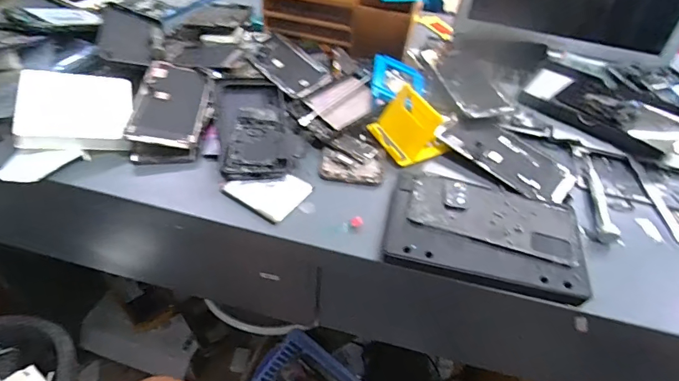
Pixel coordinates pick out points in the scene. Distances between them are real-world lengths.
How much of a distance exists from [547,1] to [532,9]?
5.2cm

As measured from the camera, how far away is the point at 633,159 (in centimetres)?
48.8

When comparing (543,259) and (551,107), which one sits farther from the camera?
(551,107)

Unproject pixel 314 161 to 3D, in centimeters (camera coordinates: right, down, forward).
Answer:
(-2.8, -3.2, 46.3)

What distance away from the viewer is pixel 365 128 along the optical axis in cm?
49.5

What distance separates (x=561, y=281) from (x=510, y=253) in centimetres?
4.6

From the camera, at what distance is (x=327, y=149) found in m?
0.477

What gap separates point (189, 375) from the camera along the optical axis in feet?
3.155

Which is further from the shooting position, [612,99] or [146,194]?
[612,99]

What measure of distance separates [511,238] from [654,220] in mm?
174

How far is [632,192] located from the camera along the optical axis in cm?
46.8

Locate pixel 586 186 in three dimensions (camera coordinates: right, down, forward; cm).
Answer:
(27.2, -0.5, 46.6)

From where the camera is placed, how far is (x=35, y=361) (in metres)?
0.710

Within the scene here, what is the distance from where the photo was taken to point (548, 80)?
587mm

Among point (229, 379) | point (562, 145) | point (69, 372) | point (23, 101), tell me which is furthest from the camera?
point (229, 379)

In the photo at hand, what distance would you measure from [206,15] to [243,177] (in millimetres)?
339

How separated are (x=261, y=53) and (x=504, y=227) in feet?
1.227

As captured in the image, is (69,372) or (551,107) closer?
(551,107)

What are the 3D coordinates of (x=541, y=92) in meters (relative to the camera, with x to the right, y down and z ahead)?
(0.272, -0.131, 0.569)

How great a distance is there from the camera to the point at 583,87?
0.560m

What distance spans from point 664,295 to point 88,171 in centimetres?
57.9

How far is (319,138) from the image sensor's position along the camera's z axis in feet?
1.573

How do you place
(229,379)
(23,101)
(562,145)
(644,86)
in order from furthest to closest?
(229,379), (644,86), (562,145), (23,101)
